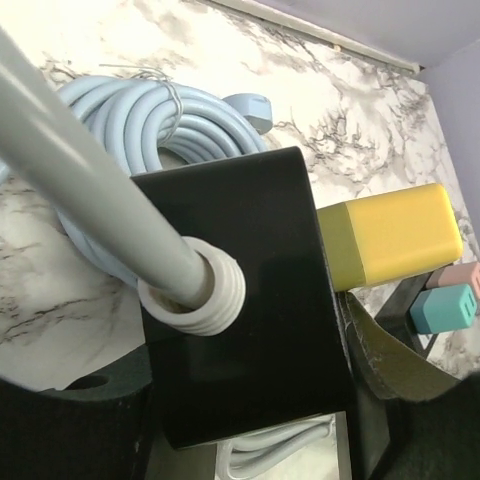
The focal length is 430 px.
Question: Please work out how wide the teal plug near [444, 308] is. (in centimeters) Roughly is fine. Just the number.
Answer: 4

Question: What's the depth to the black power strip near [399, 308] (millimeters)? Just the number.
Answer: 383

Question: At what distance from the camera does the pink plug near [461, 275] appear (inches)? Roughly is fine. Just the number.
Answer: 16

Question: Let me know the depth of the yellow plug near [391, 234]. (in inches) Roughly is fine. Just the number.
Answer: 5

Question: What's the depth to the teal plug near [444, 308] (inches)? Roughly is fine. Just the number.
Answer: 14

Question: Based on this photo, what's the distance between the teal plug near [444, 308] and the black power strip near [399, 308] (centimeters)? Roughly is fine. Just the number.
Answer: 4

